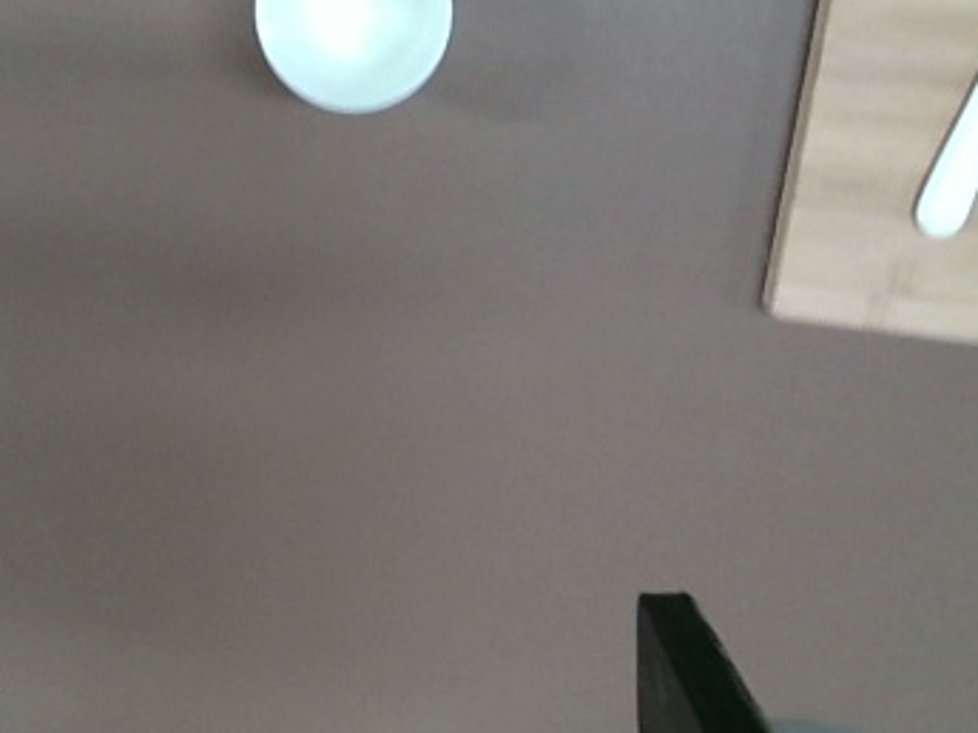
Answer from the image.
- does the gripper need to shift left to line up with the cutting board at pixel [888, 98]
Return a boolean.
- False
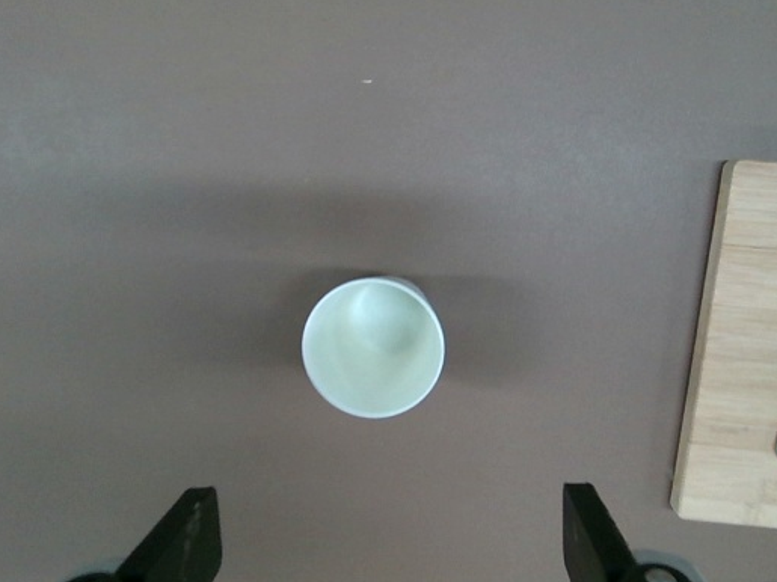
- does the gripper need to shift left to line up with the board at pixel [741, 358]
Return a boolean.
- False
